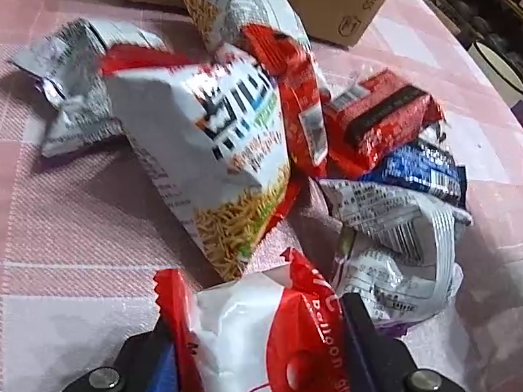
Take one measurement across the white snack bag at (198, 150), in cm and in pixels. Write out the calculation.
Actual size ≈ 5.3 cm
Edge pixels: (151, 178), (278, 105)
Apparent size = √((278 − 151)² + (178 − 105)²) = 146 px
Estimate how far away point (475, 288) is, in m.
0.240
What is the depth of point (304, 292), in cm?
11.7
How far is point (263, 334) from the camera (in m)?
0.108
